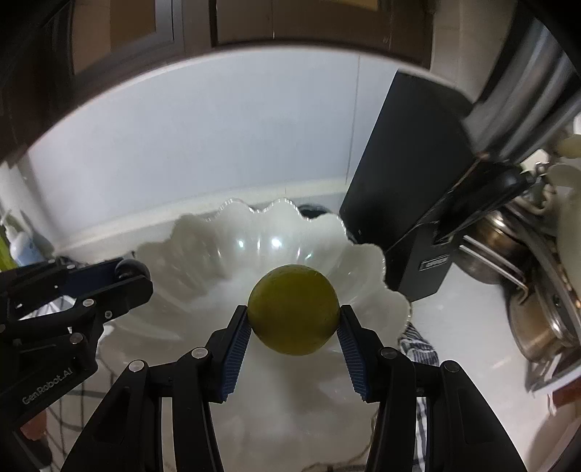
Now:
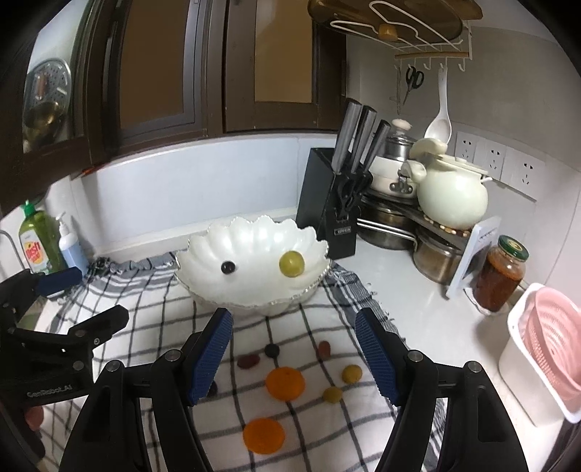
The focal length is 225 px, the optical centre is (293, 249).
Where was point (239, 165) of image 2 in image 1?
[236, 99]
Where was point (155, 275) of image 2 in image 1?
hidden
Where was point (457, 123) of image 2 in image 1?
out of view
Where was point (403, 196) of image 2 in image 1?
[530, 209]
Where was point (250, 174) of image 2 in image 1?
[259, 117]
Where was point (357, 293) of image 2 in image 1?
hidden
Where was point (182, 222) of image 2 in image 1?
[148, 205]
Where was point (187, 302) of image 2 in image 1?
hidden
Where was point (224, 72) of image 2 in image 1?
out of view
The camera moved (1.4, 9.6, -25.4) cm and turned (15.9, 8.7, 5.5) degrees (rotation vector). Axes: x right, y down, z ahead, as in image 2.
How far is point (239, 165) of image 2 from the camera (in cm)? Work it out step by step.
Match in image 1: (236, 99)
Lens distortion: too large to triangulate
Estimated depth ~ 48.8 cm
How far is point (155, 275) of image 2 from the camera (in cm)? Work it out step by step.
Match in image 1: hidden, so can't triangulate
Estimated depth ~ 42.9 cm
